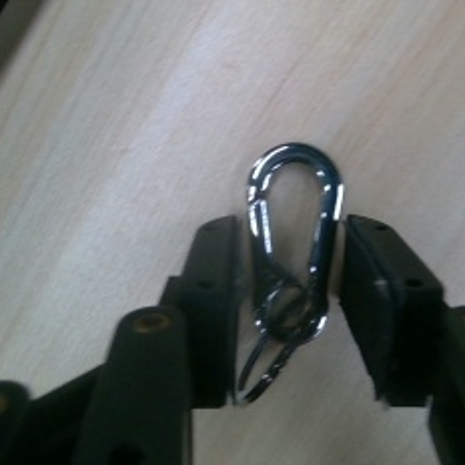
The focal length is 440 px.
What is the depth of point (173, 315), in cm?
6.8
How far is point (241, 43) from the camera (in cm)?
10.8
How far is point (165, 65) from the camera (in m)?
0.108
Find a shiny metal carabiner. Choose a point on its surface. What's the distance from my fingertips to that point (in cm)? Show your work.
Where the fingertips would meet: pixel (290, 249), depth ≈ 11.2 cm
Shiny metal carabiner: pixel (289, 301), depth ≈ 9.4 cm
Forward = object depth - fingertip depth = 9.4 - 11.2 = -1.8 cm
Right of the fingertips ≈ -0.2 cm
Down from the fingertips ≈ 1.0 cm
Distance = sqrt(forward^2 + right^2 + down^2) = sqrt((-1.8)^2 + (-0.2)^2 + 1.0^2) = 2.1 cm
